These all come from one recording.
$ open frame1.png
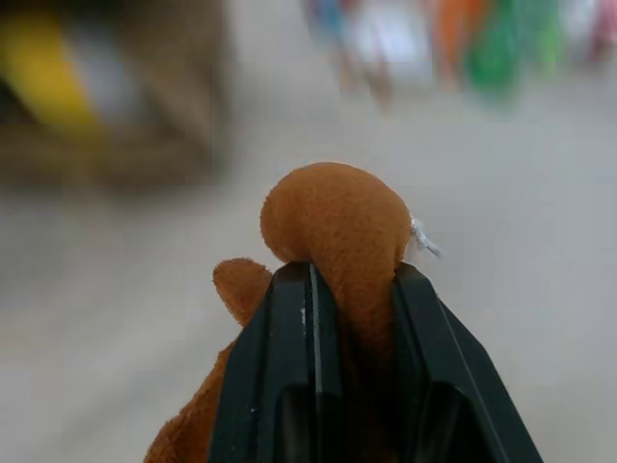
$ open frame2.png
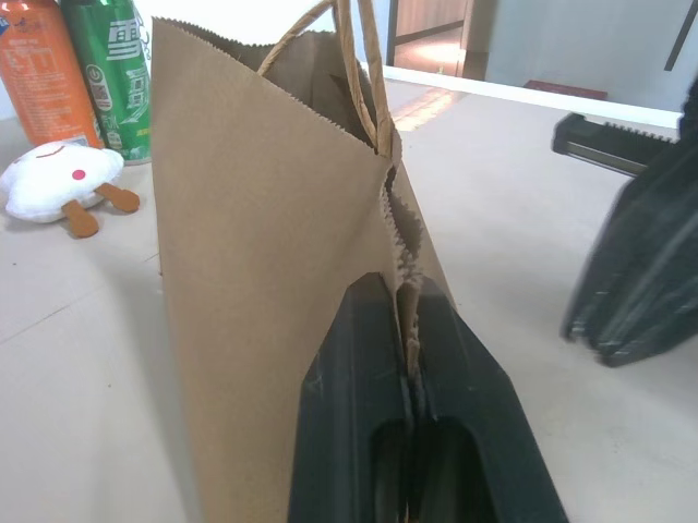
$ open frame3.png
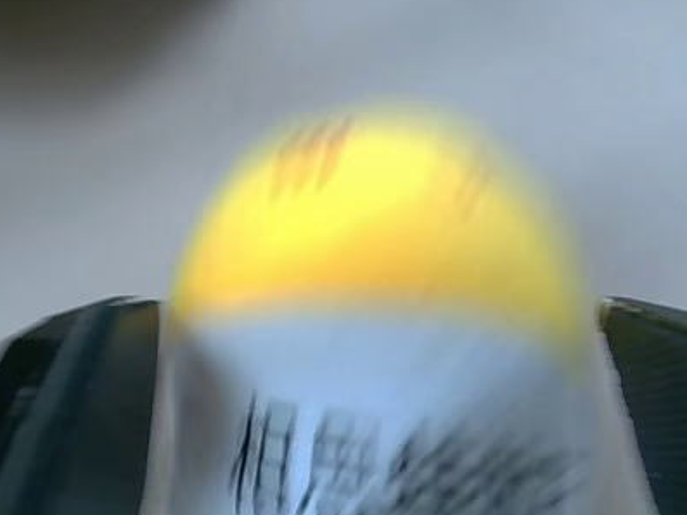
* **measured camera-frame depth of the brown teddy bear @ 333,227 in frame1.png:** 0.08 metres.
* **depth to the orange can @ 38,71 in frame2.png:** 0.34 metres.
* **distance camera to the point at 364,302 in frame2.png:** 0.07 metres.
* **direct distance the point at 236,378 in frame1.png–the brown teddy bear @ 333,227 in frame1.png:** 0.04 metres.
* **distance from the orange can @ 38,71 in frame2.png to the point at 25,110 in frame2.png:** 0.03 metres.
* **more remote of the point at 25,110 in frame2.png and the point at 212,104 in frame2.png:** The point at 25,110 in frame2.png.
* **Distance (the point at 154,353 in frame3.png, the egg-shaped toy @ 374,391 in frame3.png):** 0.03 metres.
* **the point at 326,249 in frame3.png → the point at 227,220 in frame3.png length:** 0.02 metres.
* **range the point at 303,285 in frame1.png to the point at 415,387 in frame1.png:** 0.03 metres.
